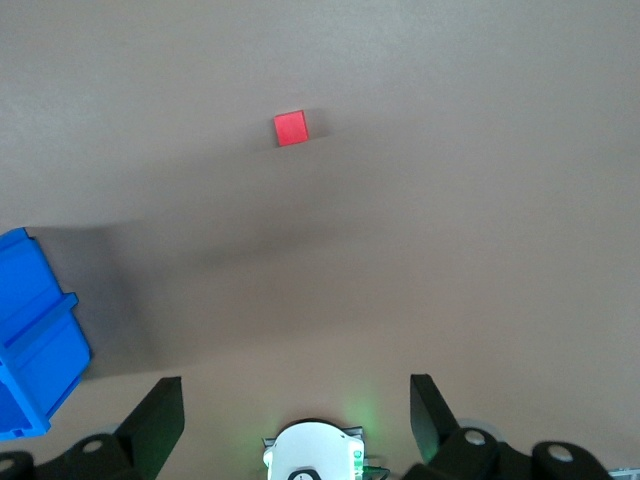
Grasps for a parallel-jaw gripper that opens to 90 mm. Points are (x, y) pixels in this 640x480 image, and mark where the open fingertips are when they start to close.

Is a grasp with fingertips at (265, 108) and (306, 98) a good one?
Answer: No

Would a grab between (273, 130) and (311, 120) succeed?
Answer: Yes

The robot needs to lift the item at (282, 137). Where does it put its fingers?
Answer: [[271, 131], [313, 121]]

